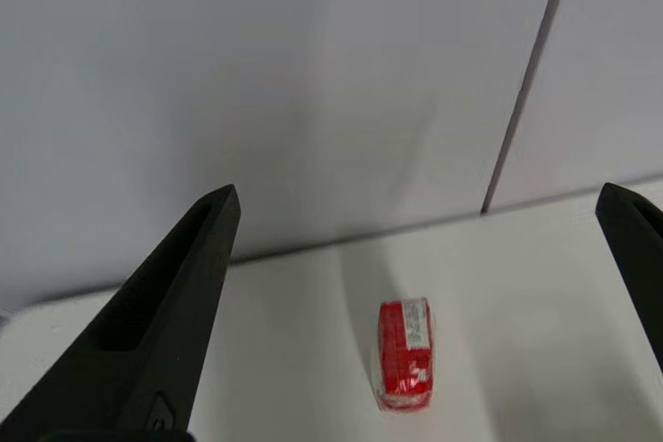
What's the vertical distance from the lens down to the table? 33.8 cm
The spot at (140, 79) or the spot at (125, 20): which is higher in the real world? The spot at (125, 20)
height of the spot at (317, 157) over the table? 10.3 cm
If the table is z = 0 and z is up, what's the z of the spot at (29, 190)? 12.0 cm
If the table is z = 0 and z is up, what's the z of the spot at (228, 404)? 0.0 cm
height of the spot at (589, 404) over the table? 0.0 cm
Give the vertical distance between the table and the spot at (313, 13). 20.3 cm
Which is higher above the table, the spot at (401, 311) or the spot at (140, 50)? The spot at (140, 50)
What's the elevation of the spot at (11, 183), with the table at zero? 12.9 cm
